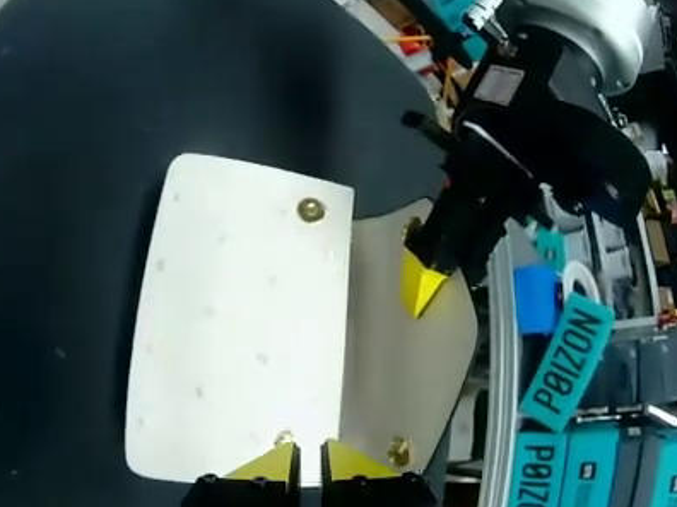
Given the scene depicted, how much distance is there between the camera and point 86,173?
0.688ft

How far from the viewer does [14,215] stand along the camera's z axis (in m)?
0.17

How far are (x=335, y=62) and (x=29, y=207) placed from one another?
0.44 meters

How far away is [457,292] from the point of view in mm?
200

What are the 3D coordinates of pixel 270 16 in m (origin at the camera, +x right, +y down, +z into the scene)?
(-0.080, -0.319, 0.398)

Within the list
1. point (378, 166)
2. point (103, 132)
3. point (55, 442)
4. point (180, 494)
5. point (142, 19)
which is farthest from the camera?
point (378, 166)

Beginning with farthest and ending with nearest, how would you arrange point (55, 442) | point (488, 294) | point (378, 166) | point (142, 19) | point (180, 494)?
point (488, 294) > point (378, 166) > point (142, 19) > point (180, 494) > point (55, 442)

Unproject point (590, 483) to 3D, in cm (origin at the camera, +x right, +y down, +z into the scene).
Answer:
(68.2, 55.8, 62.5)

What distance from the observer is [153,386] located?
17.1cm

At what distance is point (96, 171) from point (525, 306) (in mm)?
992

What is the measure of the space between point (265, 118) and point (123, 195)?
17.6 cm

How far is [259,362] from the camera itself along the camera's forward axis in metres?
0.20

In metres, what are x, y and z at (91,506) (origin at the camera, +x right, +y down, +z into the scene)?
(-0.163, 0.162, 0.152)

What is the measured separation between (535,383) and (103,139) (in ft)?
3.30

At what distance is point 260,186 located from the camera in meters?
0.23

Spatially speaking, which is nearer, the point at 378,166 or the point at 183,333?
the point at 183,333

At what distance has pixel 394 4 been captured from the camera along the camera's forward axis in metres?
2.49

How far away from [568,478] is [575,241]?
2098 mm

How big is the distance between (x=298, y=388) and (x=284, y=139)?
0.26 meters

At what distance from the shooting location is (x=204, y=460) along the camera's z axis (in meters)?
0.17

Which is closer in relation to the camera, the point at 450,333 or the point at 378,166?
the point at 450,333

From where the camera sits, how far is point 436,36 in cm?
118.2

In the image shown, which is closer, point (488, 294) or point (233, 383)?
point (233, 383)
